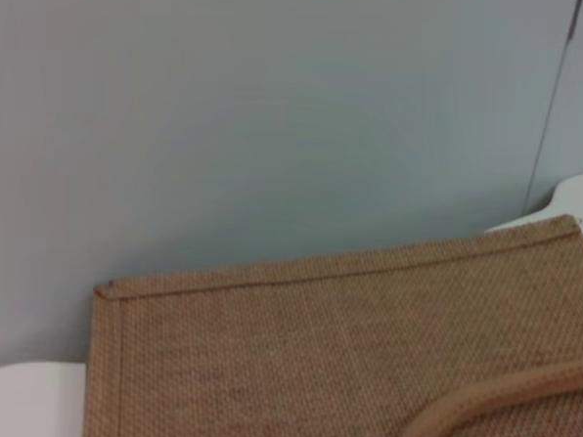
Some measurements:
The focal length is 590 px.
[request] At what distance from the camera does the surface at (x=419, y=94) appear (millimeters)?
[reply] 353 millimeters
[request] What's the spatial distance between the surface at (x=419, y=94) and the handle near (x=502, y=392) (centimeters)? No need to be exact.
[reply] 18 centimeters
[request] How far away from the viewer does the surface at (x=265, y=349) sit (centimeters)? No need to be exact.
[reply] 29 centimeters
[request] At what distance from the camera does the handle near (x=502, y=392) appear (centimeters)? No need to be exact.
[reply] 26 centimeters
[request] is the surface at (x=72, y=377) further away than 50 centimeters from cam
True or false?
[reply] false
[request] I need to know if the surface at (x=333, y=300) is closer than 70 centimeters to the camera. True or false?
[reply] true
